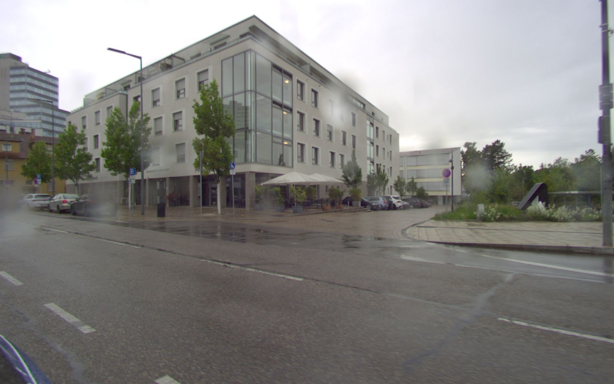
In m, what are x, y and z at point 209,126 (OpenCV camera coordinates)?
(-6.12, -4.03, 22.18)

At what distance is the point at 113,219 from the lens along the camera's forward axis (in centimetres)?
2233

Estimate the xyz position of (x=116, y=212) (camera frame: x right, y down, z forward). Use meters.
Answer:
(-12.48, 1.28, 23.22)

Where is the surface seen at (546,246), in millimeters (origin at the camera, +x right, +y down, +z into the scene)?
(6201, 1370, 9284)

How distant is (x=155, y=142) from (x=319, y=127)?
56.8 feet

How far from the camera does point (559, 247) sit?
906cm

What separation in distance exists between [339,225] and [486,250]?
28.8 ft

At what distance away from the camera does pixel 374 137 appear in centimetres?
5809

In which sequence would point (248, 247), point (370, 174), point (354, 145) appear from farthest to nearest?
point (370, 174) → point (354, 145) → point (248, 247)

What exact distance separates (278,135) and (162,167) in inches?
512

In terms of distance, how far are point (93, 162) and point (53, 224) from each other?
3215cm

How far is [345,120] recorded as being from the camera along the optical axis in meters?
46.1

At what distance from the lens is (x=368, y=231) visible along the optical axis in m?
15.3

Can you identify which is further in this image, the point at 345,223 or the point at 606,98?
the point at 345,223

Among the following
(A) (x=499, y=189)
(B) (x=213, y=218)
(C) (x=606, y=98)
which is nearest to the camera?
(C) (x=606, y=98)

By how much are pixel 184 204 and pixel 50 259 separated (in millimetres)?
28897

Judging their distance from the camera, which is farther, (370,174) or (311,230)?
(370,174)

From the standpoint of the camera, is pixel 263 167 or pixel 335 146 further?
pixel 335 146

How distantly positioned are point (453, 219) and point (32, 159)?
51.4 meters

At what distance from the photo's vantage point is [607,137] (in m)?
8.88

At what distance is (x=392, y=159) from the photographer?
68.5 meters

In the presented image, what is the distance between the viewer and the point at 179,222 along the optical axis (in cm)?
1872

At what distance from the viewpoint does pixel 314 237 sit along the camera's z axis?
12.6 meters
